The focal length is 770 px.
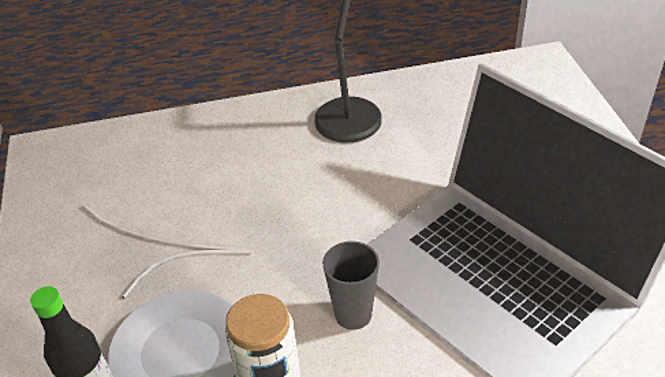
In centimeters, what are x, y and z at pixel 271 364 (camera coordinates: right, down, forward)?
(-7.1, 20.4, 88.9)

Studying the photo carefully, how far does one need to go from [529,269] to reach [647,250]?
16.3 centimetres

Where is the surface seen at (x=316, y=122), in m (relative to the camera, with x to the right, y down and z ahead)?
(-0.029, -0.116, 1.356)

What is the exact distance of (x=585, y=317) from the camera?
1030mm

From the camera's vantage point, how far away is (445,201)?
1.203 m

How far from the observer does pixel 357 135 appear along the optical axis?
1.322m

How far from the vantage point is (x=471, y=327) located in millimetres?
1029

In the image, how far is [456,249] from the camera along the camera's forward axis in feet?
3.708

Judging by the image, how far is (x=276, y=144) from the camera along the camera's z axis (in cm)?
134.1

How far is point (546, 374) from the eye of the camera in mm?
971

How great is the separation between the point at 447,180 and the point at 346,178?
164 mm

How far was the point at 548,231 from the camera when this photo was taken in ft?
3.650

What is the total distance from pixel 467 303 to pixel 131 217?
54.6cm

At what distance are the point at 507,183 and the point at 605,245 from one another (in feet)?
0.551

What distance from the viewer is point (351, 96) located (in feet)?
4.590

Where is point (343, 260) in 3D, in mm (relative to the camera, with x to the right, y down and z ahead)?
(15, 96, 1031)

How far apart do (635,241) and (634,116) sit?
4.599 ft
